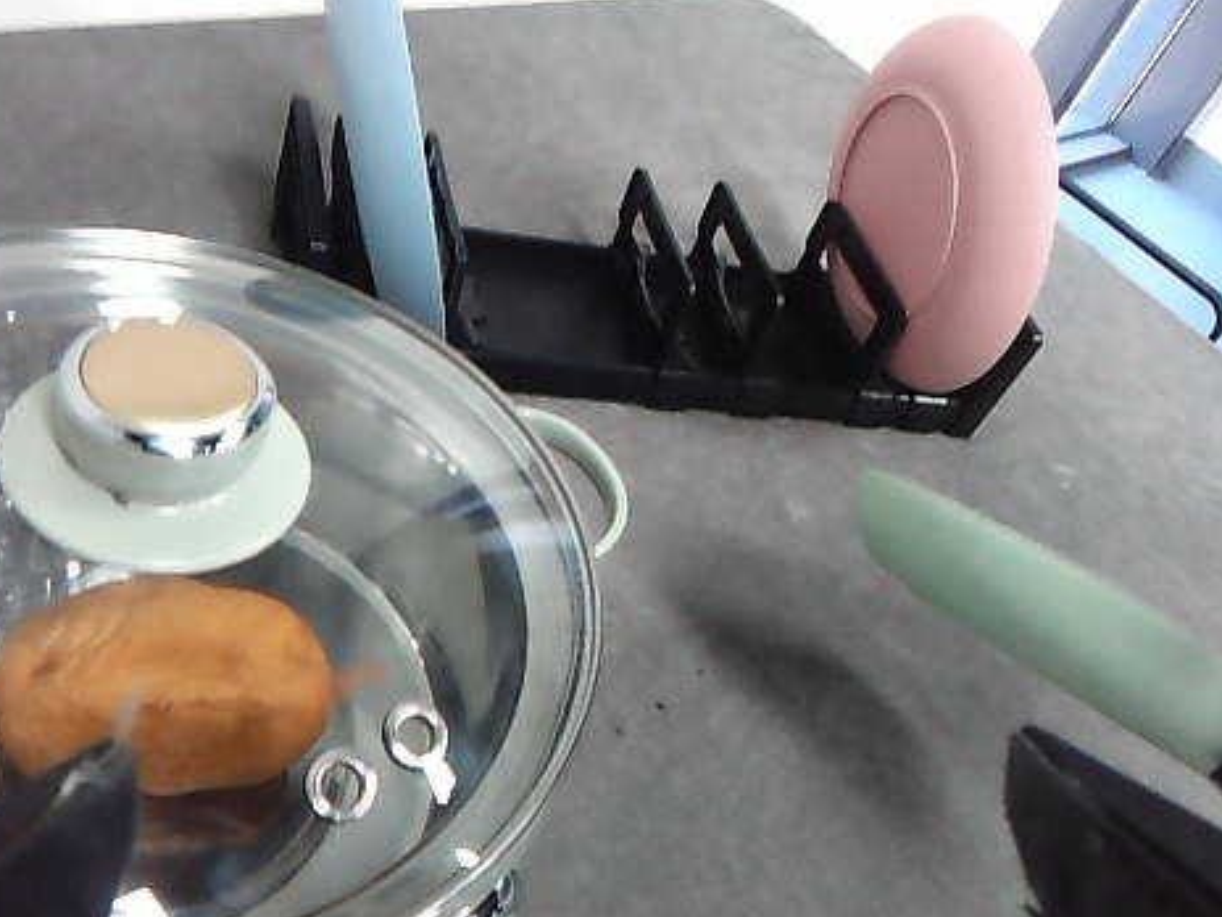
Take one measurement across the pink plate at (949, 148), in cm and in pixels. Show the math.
Real size ~ 19.1 cm
Opposite edges: (942, 19), (942, 391)
Size in pixels = 391 - 19 = 372 px
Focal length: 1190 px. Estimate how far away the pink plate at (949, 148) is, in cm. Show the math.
Depth = focal length * real size / size in pixels = 1190 * 19.1 / 372 = 61.1 cm
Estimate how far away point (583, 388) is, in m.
0.625
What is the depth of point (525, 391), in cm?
61.6
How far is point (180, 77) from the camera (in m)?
0.718
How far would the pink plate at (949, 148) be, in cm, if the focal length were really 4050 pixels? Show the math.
Depth = focal length * real size / size in pixels = 4050 * 19.1 / 372 = 207.9 cm
